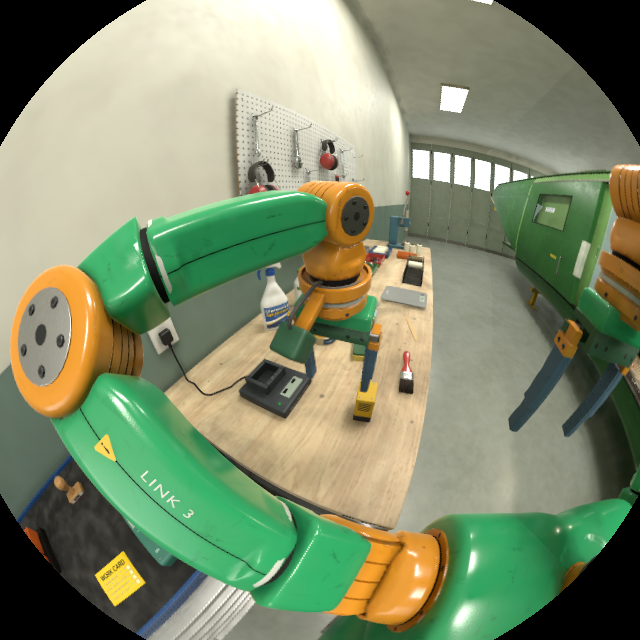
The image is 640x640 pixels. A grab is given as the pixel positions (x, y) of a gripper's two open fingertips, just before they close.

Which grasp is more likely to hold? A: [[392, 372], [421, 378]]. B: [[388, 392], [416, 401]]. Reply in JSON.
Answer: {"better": "A", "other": "misses"}

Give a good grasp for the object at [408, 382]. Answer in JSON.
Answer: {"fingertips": [[394, 369], [418, 381]]}

